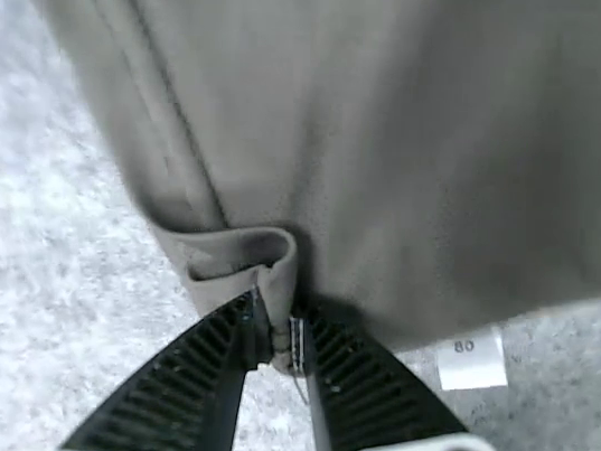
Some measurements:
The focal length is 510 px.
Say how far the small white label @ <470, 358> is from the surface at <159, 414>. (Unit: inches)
About 4.3 inches apart.

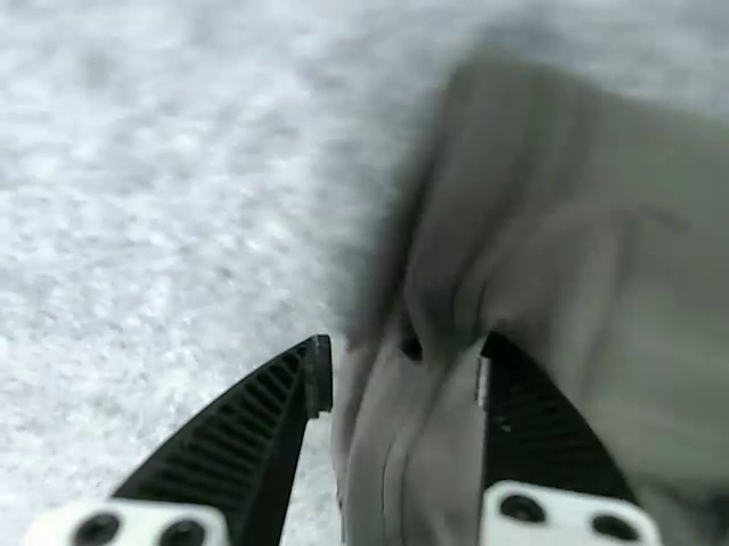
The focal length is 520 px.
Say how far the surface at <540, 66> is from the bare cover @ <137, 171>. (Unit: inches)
About 2.9 inches apart.

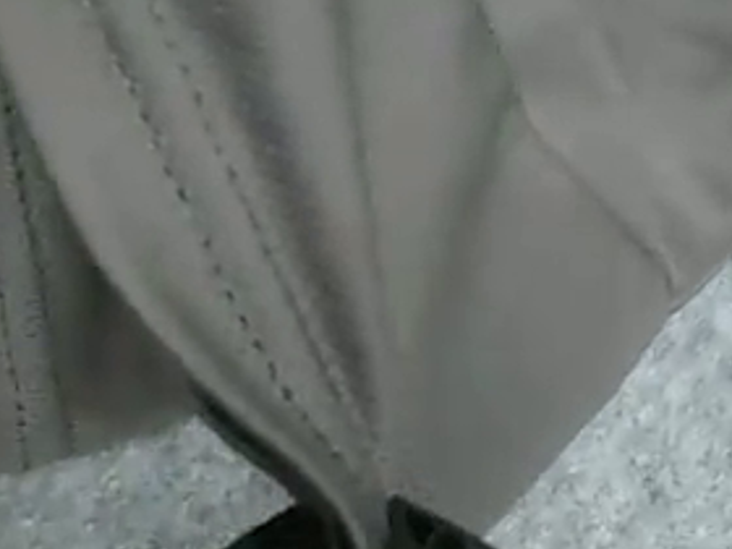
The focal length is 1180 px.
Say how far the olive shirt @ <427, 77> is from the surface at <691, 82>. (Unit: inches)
About 2.1 inches apart.

